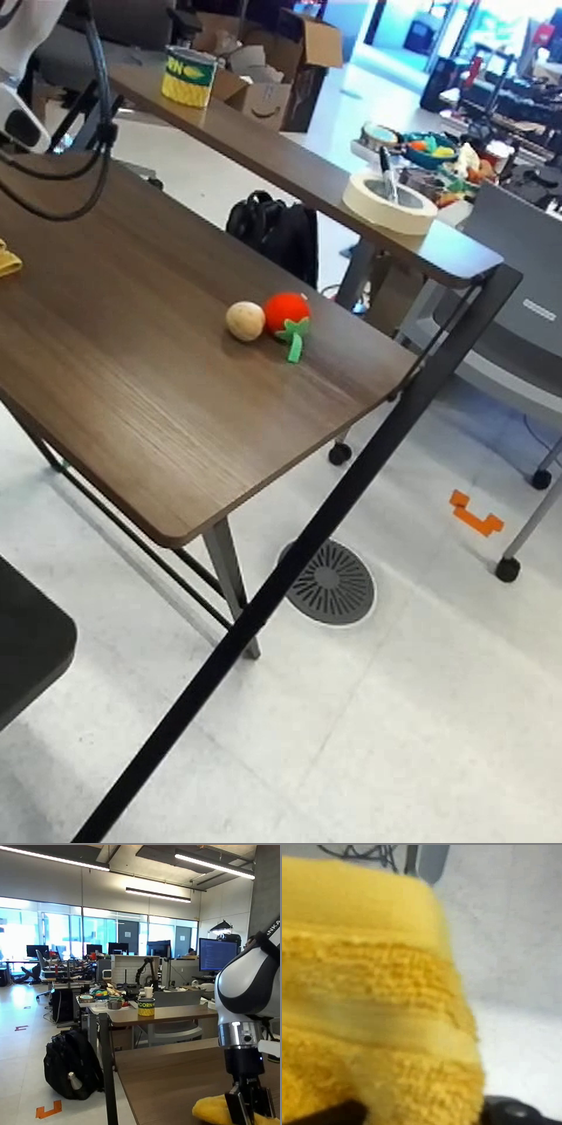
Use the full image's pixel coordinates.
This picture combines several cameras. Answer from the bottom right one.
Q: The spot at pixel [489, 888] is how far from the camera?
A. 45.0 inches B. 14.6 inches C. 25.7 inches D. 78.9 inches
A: A
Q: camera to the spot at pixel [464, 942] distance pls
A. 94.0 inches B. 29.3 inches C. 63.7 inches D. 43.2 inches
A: D
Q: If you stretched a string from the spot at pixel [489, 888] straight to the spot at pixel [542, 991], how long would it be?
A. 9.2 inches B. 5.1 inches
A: A
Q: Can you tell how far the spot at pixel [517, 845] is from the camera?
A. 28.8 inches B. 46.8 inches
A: B
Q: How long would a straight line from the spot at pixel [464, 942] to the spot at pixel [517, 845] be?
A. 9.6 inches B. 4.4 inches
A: A
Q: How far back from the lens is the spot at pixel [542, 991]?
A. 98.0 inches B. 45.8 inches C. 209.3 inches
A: B
